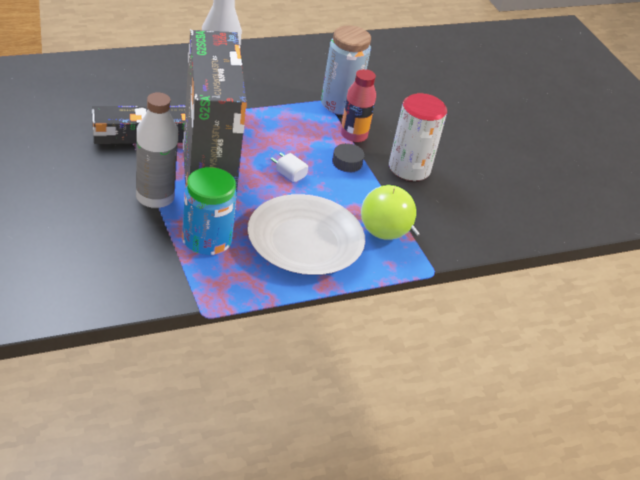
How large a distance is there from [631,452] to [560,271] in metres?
0.591

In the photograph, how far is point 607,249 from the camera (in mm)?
1493

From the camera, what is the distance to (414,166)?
1503mm

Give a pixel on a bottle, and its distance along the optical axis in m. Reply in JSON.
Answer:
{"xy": [359, 107], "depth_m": 1.535}

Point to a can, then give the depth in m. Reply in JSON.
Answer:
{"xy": [417, 136], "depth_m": 1.467}

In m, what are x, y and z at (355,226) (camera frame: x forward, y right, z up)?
(1.401, 0.050, 0.019)

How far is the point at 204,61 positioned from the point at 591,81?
0.824 m

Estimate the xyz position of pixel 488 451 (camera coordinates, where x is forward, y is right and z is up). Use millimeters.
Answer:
(2233, 379, -475)

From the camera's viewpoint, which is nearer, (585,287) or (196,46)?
(196,46)

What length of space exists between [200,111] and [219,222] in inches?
5.79

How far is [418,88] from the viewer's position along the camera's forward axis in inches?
67.79

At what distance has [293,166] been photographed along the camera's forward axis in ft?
4.829

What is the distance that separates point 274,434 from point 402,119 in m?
0.963

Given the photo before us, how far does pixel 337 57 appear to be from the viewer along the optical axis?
1555 mm

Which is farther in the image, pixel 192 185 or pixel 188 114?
pixel 188 114

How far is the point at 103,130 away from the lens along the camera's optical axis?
1470mm

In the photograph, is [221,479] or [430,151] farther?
[221,479]

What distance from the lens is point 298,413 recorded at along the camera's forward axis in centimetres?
223.8

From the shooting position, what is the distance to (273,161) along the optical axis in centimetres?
149.4
